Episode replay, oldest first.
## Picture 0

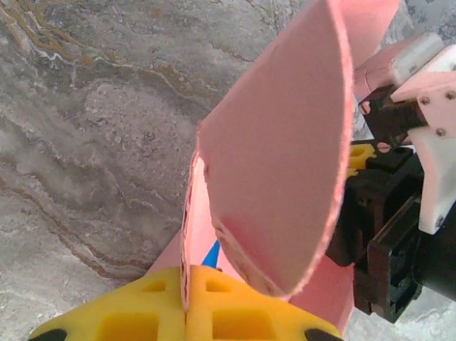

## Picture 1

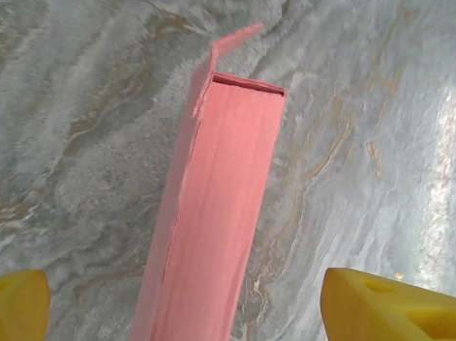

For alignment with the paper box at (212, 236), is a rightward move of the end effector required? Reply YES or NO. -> YES
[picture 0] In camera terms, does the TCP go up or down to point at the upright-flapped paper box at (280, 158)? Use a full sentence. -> The gripper, to aim squarely at the upright-flapped paper box at (280, 158), must move in the image up.
